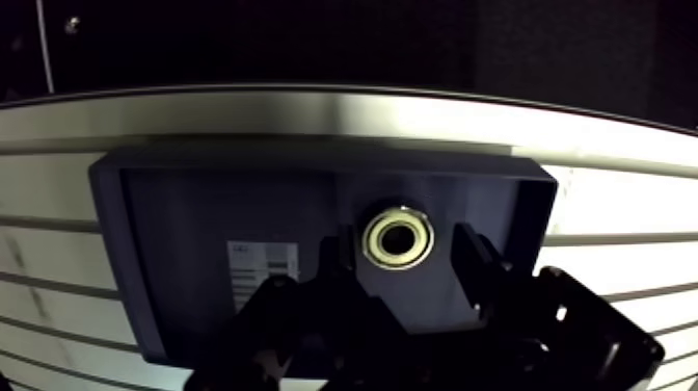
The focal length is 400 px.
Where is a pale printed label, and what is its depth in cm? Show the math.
Pixel: (262, 260)
Edges: (229, 276), (297, 269)
Apparent span = sqrt((297 - 229)^2 + (276 - 269)^2) = 68 px
Real span: about 3.7 cm
Depth = focal length * real span / apparent span = 400 * 3.7 / 68 = 21.8 cm
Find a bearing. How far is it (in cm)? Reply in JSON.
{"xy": [397, 239], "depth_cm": 18.6}
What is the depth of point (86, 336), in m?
0.243
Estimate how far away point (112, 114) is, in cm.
17.4
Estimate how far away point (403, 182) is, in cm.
18.3
